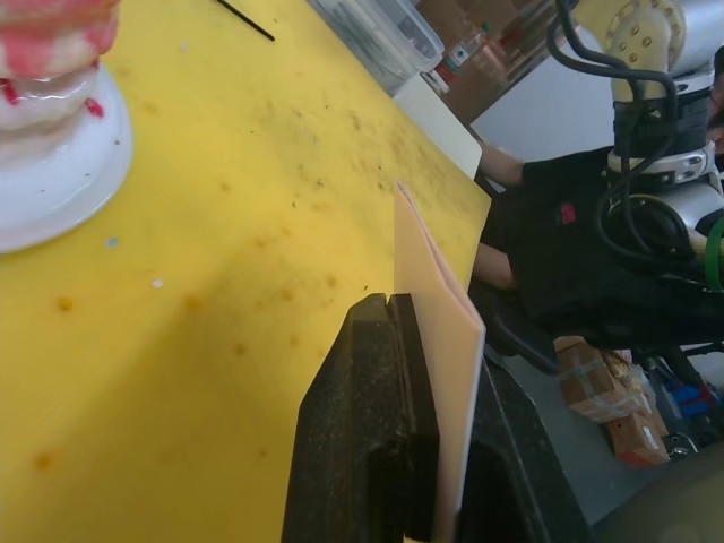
The distance from the camera to the spot at column 382, row 356 comes out to 3 inches.
The distance from the camera to the spot at column 382, row 163 comes out to 12 inches.
The distance from the camera to the spot at column 68, row 402 comes out to 4 inches.
The distance from the camera to the spot at column 651, row 187 comes out to 13 inches.
